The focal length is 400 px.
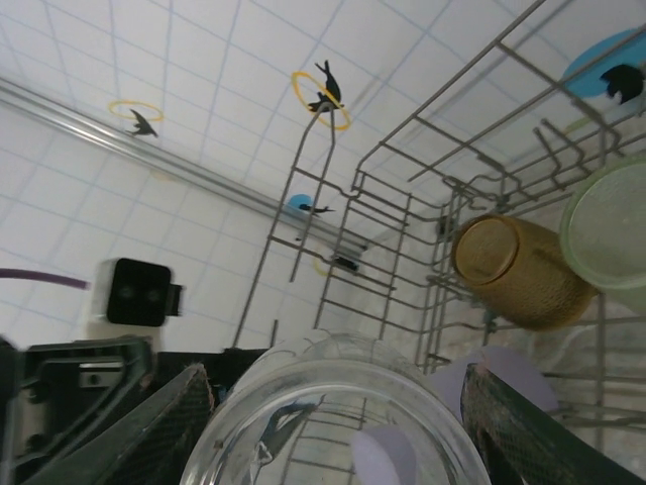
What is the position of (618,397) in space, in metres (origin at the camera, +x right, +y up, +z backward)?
(0.208, -0.110, -0.279)

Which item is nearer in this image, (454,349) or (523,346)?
(523,346)

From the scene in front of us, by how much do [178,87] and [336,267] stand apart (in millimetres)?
466

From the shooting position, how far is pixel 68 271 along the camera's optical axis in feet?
2.158

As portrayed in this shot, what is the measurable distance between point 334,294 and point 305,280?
0.071m

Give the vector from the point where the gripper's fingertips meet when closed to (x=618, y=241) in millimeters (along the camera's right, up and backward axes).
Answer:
(118, 35, -67)

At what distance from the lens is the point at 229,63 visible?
50.4 centimetres

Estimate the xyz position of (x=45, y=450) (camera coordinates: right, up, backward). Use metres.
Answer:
(-0.115, -0.085, -0.160)

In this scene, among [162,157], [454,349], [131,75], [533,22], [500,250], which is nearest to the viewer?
[500,250]

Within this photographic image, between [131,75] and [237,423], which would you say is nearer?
[237,423]

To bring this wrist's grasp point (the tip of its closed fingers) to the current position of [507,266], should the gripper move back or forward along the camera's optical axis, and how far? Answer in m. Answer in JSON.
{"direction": "forward", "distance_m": 0.142}

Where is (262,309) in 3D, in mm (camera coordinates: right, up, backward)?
(-125, -130, -775)

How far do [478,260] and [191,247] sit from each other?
1.999 feet

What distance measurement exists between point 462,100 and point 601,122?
14.2 cm

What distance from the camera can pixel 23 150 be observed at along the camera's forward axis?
673 millimetres

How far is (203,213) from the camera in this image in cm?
77.4

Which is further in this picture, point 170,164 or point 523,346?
point 170,164

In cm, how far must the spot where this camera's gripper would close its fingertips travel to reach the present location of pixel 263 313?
69.8

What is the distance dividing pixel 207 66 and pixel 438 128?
1.027 feet

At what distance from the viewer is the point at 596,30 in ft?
1.146

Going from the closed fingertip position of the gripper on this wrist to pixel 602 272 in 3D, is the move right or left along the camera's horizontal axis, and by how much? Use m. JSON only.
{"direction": "right", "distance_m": 0.114}

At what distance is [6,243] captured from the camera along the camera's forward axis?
2.076 feet

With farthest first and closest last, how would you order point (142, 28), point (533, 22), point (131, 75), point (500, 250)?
point (131, 75), point (142, 28), point (533, 22), point (500, 250)

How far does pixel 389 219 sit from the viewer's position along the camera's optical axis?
759mm

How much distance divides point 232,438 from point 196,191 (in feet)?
2.463

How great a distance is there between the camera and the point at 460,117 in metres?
0.482

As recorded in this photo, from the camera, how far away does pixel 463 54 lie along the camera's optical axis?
40.4 cm
